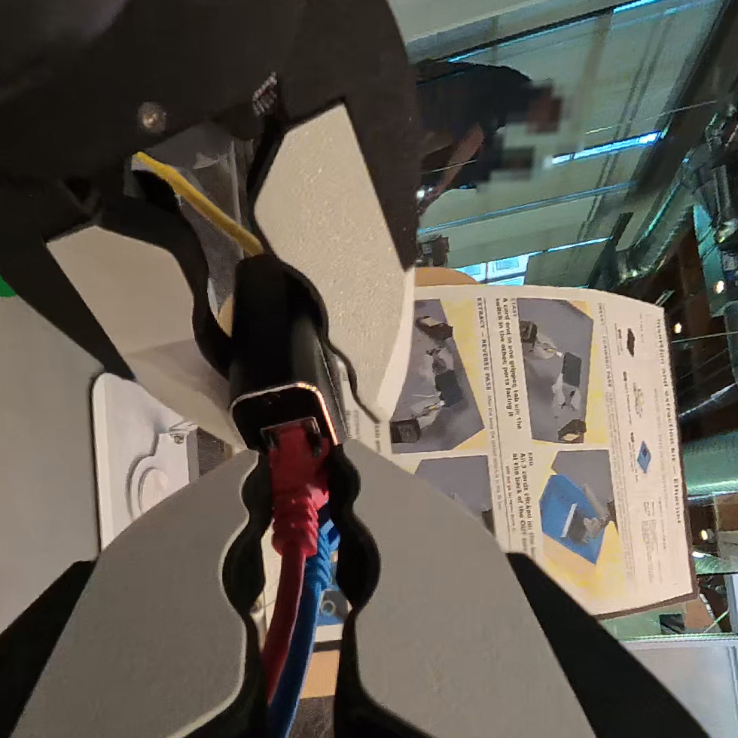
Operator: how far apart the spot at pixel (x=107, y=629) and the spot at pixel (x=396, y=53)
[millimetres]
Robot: About 116 mm
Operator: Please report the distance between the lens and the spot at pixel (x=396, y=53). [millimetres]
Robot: About 131 mm
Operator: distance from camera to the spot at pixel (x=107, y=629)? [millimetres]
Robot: About 74 mm
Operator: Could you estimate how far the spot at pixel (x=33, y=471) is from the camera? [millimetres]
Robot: About 415 mm
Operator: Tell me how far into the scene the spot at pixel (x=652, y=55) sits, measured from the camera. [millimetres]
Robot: About 4748 mm
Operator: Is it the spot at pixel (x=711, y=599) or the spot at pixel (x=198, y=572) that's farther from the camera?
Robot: The spot at pixel (x=711, y=599)
